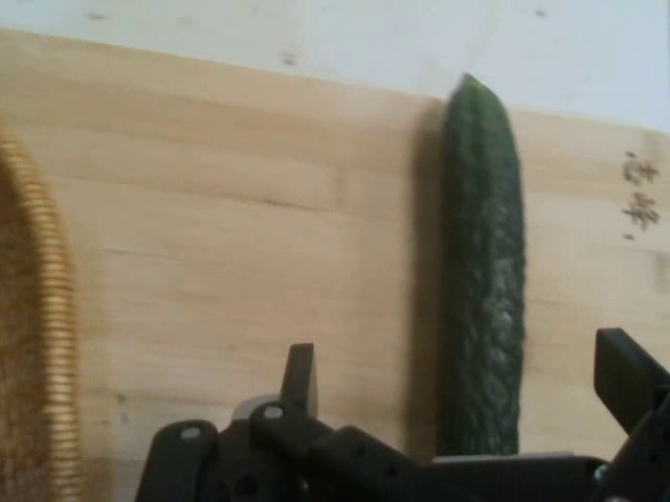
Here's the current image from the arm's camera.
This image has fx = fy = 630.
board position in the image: (241,230)
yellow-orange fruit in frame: no
